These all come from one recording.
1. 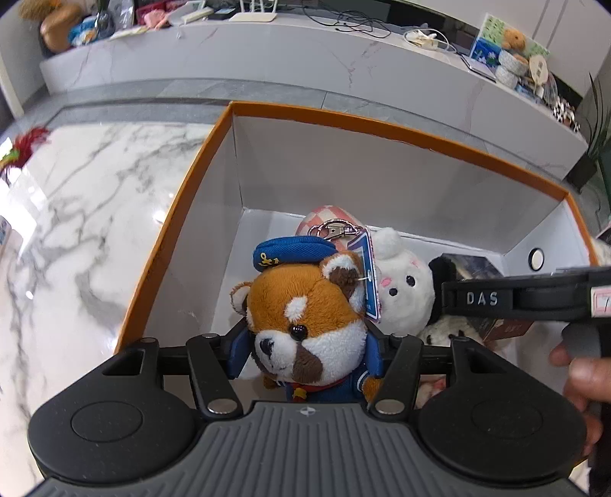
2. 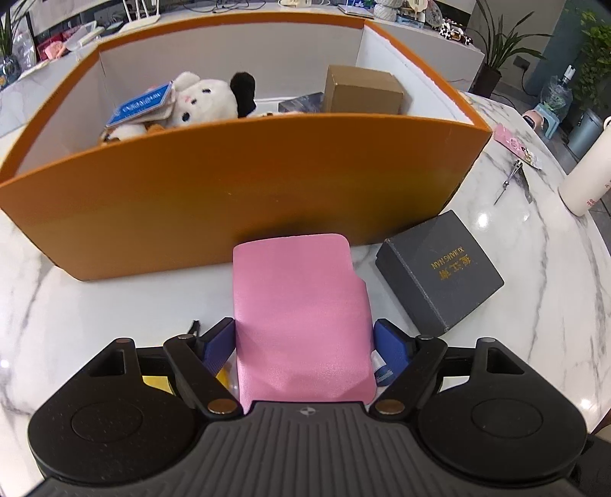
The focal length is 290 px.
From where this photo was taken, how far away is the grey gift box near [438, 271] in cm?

17.9

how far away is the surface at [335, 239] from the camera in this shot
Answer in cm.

16.5

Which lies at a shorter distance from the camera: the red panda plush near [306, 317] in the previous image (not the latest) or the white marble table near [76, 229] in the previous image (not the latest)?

red panda plush

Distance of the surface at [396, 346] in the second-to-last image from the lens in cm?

9.9

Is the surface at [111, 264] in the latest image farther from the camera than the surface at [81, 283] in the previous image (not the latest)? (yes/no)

No.

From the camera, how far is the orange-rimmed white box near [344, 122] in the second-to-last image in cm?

17.1

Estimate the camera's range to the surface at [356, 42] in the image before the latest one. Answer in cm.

91.1

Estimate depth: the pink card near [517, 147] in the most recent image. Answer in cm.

34.6

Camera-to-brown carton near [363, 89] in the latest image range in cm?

19.7

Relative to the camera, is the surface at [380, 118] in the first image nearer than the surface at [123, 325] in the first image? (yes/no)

No.

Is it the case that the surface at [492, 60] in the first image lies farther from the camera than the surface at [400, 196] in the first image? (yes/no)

Yes.

